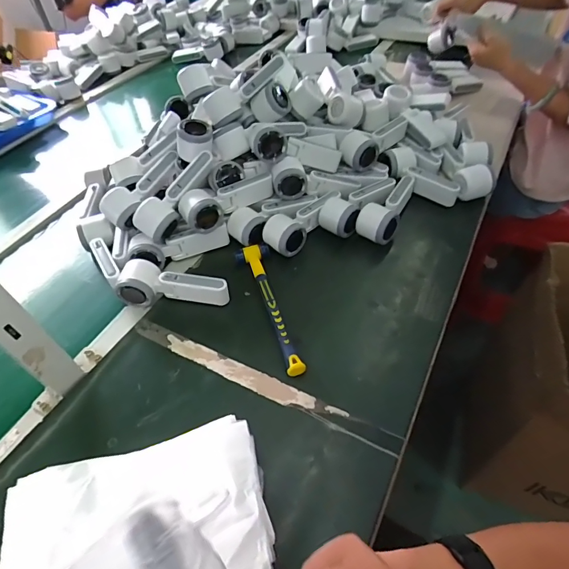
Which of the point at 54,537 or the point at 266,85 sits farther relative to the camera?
the point at 266,85

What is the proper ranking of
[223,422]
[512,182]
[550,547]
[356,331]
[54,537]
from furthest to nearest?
[512,182]
[356,331]
[223,422]
[54,537]
[550,547]

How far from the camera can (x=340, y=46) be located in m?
1.20

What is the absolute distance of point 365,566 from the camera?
25.8 centimetres

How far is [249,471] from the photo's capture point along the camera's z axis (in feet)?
1.33

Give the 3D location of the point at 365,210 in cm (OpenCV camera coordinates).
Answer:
(13.6, -12.5, 67.0)

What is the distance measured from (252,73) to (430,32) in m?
0.67

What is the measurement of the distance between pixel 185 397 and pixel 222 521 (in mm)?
170

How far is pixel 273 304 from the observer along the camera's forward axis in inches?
23.02

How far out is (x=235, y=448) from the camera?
1.394ft

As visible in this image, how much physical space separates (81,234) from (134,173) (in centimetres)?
14.3

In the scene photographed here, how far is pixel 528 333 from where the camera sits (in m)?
0.76

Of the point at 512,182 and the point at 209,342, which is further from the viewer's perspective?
the point at 512,182

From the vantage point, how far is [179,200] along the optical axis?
642 mm

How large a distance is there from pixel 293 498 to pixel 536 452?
2.092ft

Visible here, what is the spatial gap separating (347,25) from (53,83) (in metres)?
0.88

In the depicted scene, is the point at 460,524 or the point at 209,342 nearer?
the point at 209,342

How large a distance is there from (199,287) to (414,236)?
1.216 ft

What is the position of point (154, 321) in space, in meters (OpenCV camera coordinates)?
(-0.193, 0.056, 0.595)

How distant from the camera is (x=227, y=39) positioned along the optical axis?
1.26m

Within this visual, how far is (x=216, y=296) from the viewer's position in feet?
1.96

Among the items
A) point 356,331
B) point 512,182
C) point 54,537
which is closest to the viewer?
point 54,537

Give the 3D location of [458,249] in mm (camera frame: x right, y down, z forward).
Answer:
(283, -57, 650)
